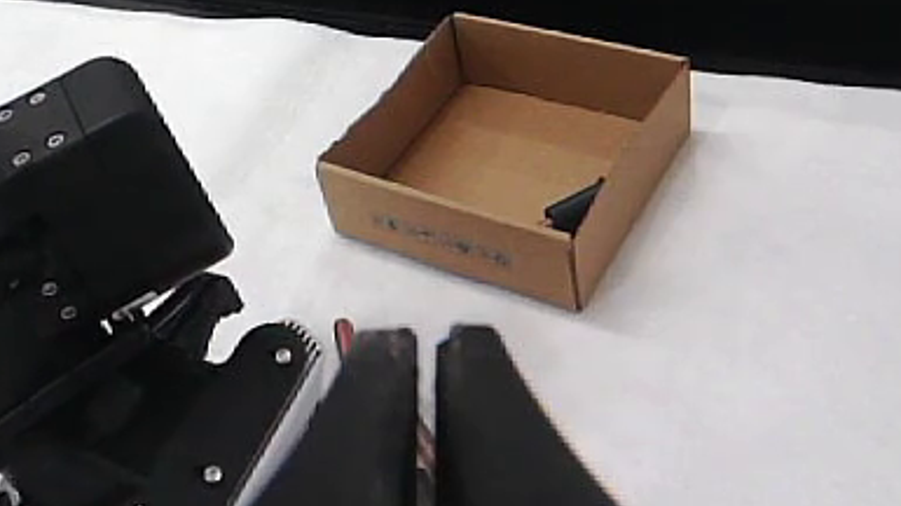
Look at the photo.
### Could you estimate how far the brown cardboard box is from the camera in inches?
~21 inches

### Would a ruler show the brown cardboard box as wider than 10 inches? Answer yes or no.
no

